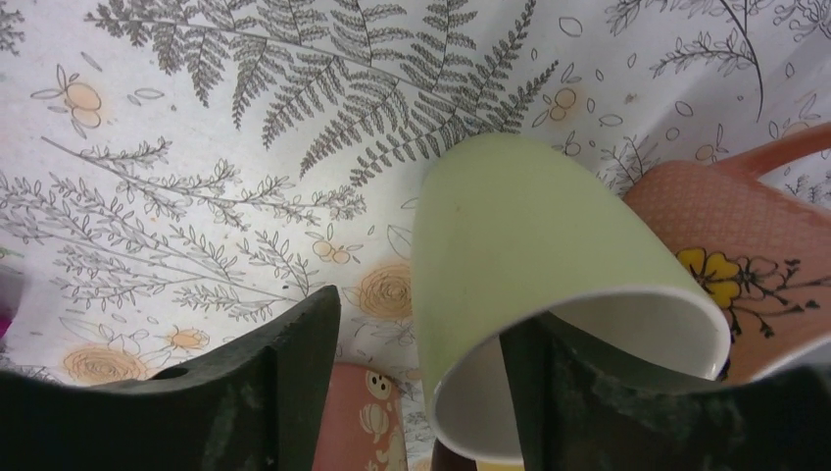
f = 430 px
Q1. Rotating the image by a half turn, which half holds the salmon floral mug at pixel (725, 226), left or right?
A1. Left

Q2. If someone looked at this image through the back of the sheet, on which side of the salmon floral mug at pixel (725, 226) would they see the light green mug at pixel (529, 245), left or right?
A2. Right

